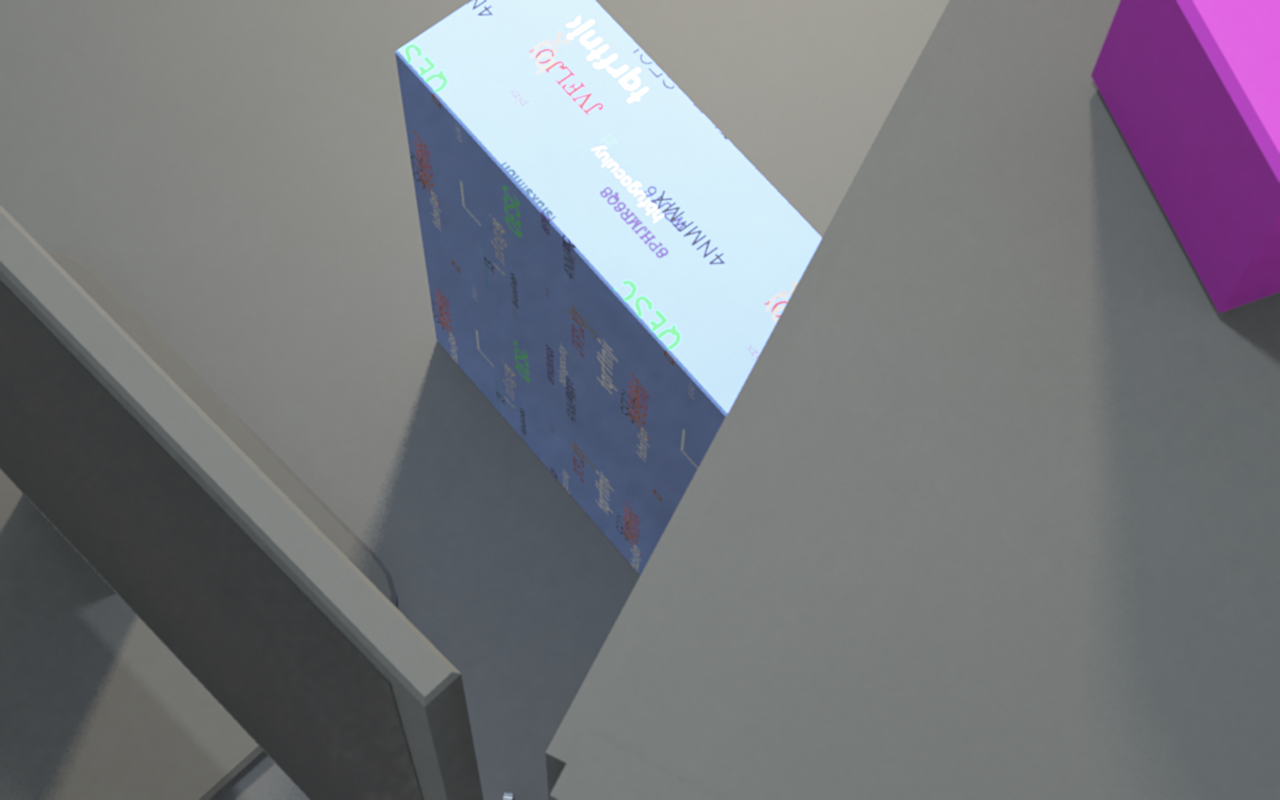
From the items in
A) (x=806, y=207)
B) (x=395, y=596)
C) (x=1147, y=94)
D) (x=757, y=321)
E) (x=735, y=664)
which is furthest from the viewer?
(x=806, y=207)

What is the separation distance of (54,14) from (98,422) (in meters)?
0.555

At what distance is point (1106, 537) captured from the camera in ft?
1.087

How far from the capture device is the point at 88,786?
2.591 ft

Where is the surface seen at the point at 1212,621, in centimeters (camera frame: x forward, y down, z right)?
(32.6, 3.3, 8.5)

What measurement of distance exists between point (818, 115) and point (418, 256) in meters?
0.177

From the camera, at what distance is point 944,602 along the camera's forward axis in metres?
0.327

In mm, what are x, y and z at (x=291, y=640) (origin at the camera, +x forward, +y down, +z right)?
(424, 46, -67)

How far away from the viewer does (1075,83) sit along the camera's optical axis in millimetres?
363

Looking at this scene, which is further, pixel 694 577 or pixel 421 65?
pixel 421 65

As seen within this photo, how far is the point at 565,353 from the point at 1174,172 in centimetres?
40.4

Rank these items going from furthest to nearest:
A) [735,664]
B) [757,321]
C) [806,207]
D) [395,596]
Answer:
[806,207]
[395,596]
[757,321]
[735,664]

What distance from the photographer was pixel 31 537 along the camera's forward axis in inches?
32.55

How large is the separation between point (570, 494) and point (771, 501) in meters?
0.518

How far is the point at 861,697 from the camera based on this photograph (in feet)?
1.051

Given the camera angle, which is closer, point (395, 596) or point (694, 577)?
point (694, 577)

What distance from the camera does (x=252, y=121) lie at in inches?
35.91

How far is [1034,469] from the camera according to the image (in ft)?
1.101

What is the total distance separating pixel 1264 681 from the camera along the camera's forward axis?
0.323m

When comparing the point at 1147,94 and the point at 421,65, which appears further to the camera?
the point at 421,65

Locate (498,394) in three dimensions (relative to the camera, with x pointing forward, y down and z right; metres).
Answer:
(0.844, -0.002, -0.054)

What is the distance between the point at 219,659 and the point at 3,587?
0.284 metres

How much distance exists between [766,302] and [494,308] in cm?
15.1
